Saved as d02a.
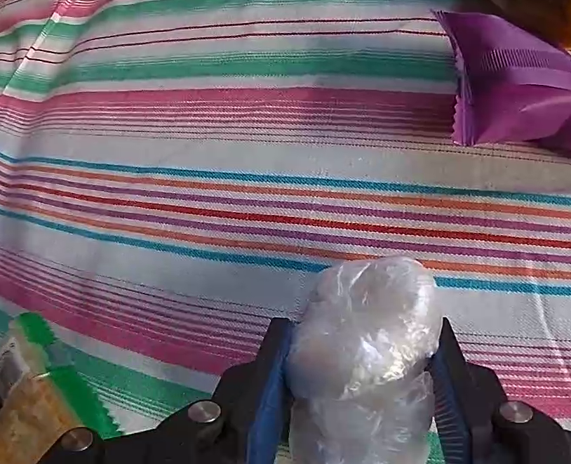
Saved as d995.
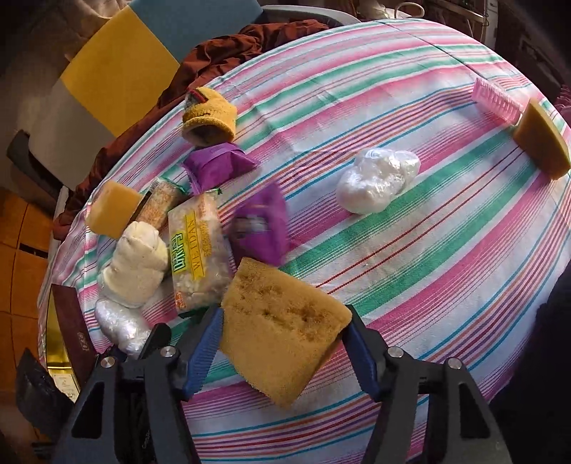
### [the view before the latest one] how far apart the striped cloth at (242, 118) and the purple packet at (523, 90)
Around 11 cm.

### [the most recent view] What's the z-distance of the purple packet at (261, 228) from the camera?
Around 12 cm.

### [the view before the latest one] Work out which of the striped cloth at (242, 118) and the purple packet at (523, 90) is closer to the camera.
The purple packet.

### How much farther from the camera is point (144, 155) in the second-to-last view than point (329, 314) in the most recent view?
8 cm.

